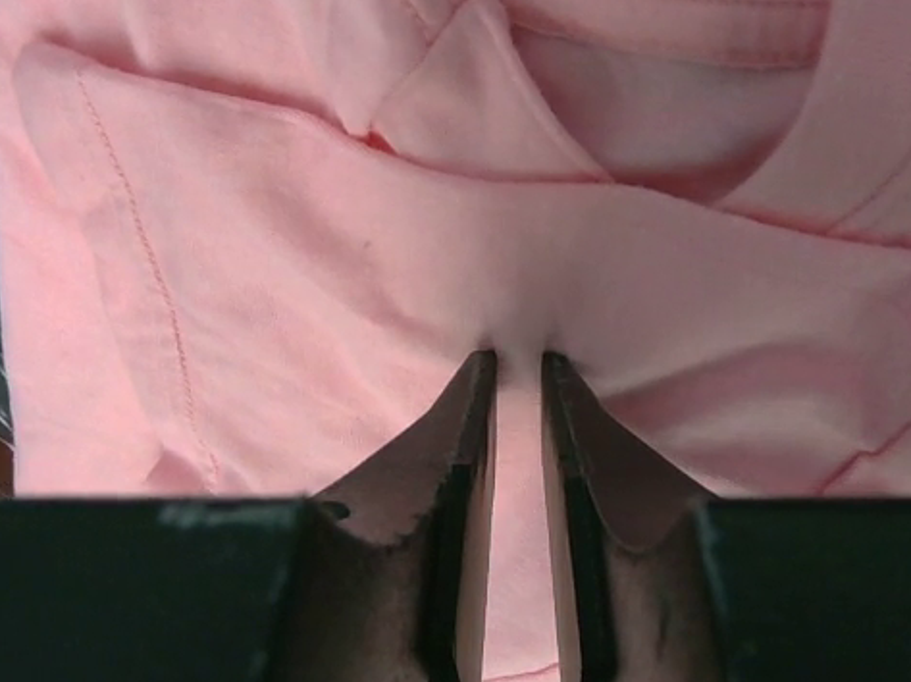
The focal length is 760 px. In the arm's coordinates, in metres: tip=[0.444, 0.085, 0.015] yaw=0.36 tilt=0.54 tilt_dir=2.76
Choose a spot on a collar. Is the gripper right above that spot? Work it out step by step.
Collar: pixel (894, 64)
Spot straight below the gripper: (516, 372)
Gap right in the image ≈ 0.055 m
Gap up in the image ≈ 0.066 m
Image right, in the arm's axes = (cos(yaw), sin(yaw)) = (cos(0.36), sin(0.36)) = (0.936, 0.352)
Image up, in the arm's axes = (-sin(yaw), cos(yaw)) = (-0.352, 0.936)
Move = gap right * image right + gap up * image up = 0.055 * (0.936, 0.352) + 0.066 * (-0.352, 0.936) = (0.028, 0.081) m
Goal = tip + move = (0.444, 0.085) + (0.028, 0.081) = (0.472, 0.166) m
Length of the move = sqrt(0.028^2 + 0.081^2) = 0.086 m
Lined up (within 0.02 m)? 0.086 >= 0.02, so no
